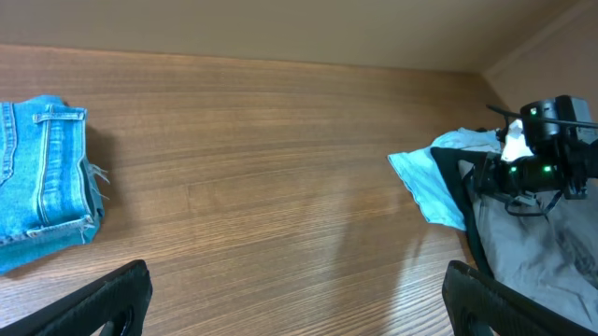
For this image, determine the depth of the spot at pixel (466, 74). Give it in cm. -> Approximately 93.0 cm.
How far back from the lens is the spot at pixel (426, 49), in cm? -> Depth: 77.5 cm.
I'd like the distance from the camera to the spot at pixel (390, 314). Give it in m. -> 0.439 m.
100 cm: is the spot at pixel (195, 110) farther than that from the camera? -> no
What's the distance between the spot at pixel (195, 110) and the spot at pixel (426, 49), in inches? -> I'd say 23.8 in.
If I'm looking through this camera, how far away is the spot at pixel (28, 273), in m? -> It's about 0.325 m away.
